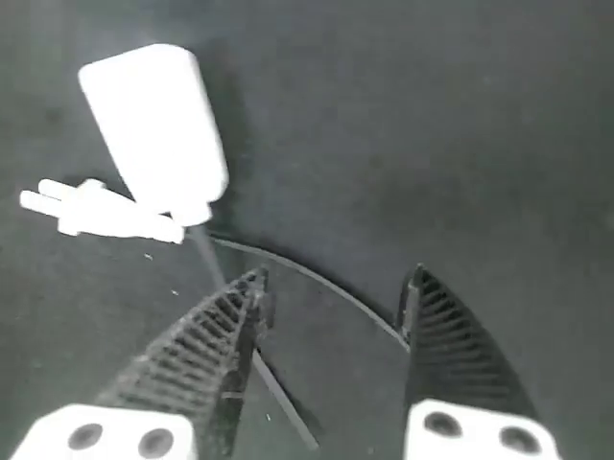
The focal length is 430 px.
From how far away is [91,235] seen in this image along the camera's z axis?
0.171 metres

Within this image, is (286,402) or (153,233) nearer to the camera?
(153,233)

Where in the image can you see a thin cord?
[309,272]

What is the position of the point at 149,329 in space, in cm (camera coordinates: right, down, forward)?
(-6.6, 4.6, 18.8)

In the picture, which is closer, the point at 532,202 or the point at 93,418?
the point at 93,418

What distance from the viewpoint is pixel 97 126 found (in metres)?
0.155

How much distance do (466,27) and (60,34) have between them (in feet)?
0.435

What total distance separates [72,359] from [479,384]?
17.8 cm

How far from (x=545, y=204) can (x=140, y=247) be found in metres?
0.157

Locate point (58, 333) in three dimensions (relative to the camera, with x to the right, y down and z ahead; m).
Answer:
(-0.105, 0.048, 0.190)

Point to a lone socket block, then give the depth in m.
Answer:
(153, 125), 0.131 m

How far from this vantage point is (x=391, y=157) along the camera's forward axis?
0.158m

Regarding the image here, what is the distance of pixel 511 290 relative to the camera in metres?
0.180

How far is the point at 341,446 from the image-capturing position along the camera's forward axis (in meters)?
0.215

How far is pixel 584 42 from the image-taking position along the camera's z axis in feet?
0.470

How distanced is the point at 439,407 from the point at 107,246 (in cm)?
14.1

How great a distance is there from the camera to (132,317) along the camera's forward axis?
18.6 centimetres

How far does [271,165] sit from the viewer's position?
6.29 inches
